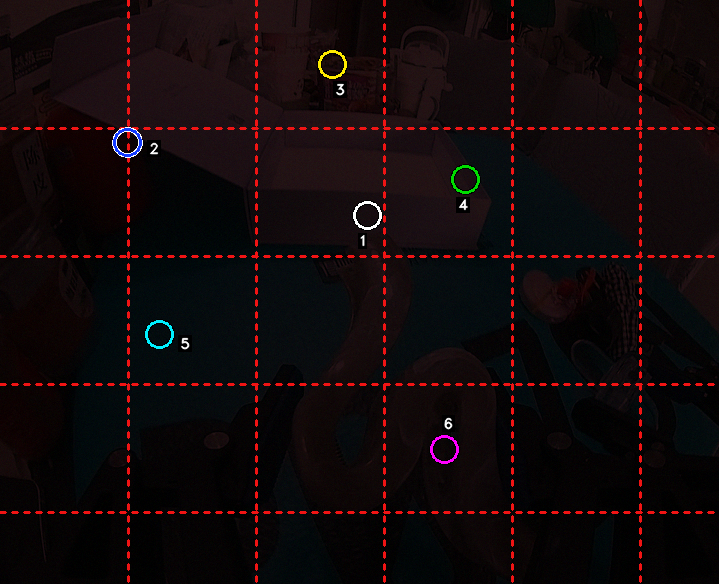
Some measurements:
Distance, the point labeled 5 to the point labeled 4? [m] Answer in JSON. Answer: {"value_m": 0.317}
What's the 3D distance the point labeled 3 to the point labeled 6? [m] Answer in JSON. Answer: {"value_m": 0.624}
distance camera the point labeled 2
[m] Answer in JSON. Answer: {"value_m": 0.265}
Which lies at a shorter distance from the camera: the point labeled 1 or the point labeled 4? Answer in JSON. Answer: {"value": "point labeled 1"}
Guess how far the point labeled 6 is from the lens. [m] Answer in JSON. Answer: {"value_m": 0.092}
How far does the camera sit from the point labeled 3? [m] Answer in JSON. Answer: {"value_m": 0.520}
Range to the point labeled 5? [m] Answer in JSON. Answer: {"value_m": 0.223}
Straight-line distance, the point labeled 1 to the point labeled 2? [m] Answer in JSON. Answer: {"value_m": 0.254}
